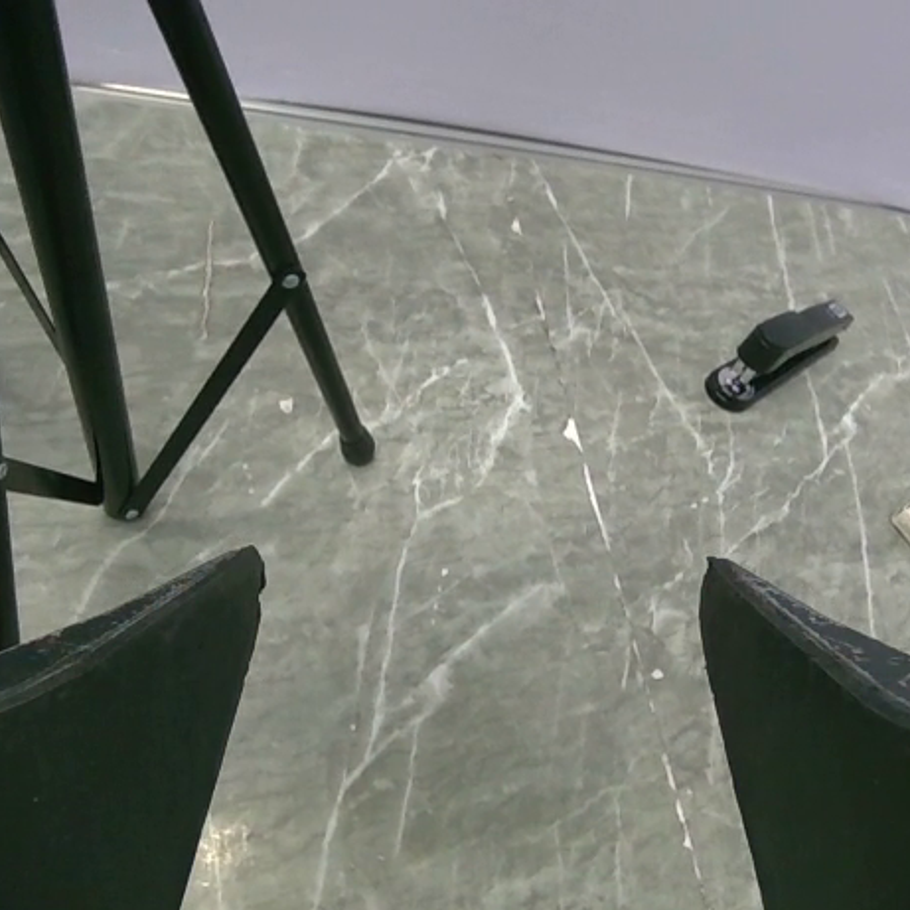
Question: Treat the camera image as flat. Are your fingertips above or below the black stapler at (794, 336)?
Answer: below

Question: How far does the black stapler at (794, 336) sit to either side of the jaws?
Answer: 19.8 cm right

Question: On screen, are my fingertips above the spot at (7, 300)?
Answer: no

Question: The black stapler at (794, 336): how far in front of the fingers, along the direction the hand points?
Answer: 33.4 cm

